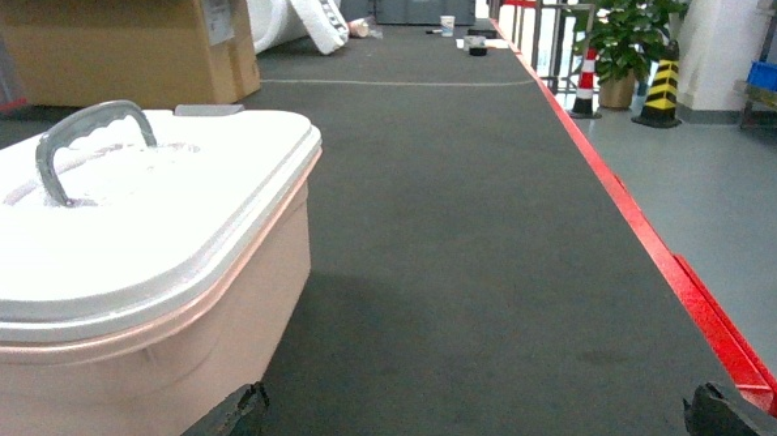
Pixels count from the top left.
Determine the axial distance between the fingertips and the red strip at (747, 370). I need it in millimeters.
268 mm.
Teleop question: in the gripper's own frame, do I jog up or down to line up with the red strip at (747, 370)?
Down.
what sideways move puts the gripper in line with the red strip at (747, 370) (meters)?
Right by 0.258 m.
